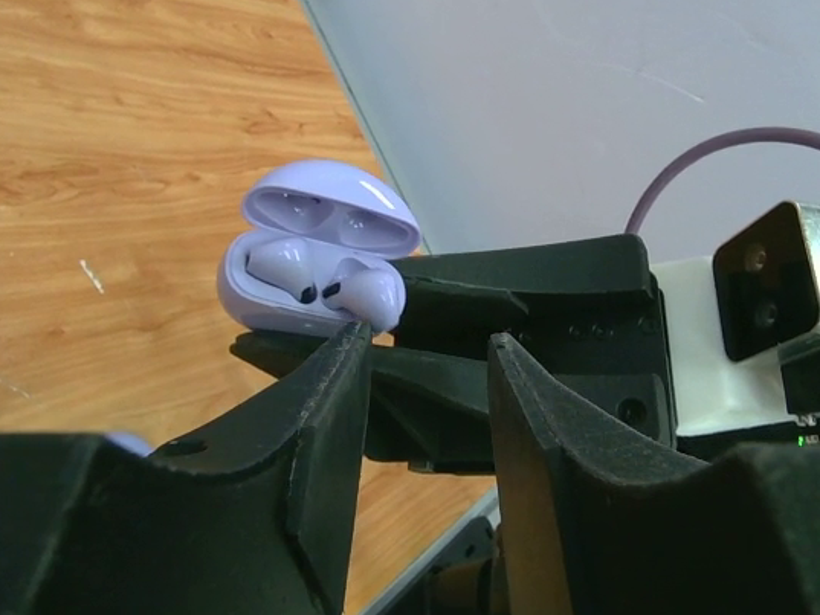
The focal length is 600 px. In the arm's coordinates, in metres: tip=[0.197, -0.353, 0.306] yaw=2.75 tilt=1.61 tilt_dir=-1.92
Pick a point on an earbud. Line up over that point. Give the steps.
Earbud: at (278, 263)
Where the gripper would land: (18, 574)
Error right in the picture ≈ -0.038 m (measured in the arm's xy plane; from this camera angle, the point appears right of the landing spot)
Error up in the picture ≈ 0.010 m
Picture right, in the arm's axes = (cos(yaw), sin(yaw)) = (cos(2.75), sin(2.75)) = (-0.924, 0.382)
Picture up, in the arm's axes = (-sin(yaw), cos(yaw)) = (-0.382, -0.924)
Move = error right · picture right + error up · picture up = -0.038 · (-0.924, 0.382) + 0.010 · (-0.382, -0.924) = (0.031, -0.024) m
New position = tip + move = (0.197, -0.353) + (0.031, -0.024) = (0.228, -0.377) m
Distance to move = √(0.031² + (-0.024)²) = 0.039 m
Lined up to begin with (within 0.02 m)? 0.039 ≥ 0.02, so no
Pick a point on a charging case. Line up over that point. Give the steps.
Charging case: at (330, 203)
Where the gripper would land: (18, 574)
Error right in the picture ≈ -0.035 m (measured in the arm's xy plane; from this camera angle, the point appears right of the landing spot)
Error up in the picture ≈ 0.024 m
Picture right, in the arm's axes = (cos(yaw), sin(yaw)) = (cos(2.75), sin(2.75)) = (-0.924, 0.382)
Picture up, in the arm's axes = (-sin(yaw), cos(yaw)) = (-0.382, -0.924)
Move = error right · picture right + error up · picture up = -0.035 · (-0.924, 0.382) + 0.024 · (-0.382, -0.924) = (0.023, -0.036) m
New position = tip + move = (0.197, -0.353) + (0.023, -0.036) = (0.220, -0.389) m
Distance to move = √(0.023² + (-0.036)²) = 0.043 m
Lined up to begin with (within 0.02 m)? 0.043 ≥ 0.02, so no
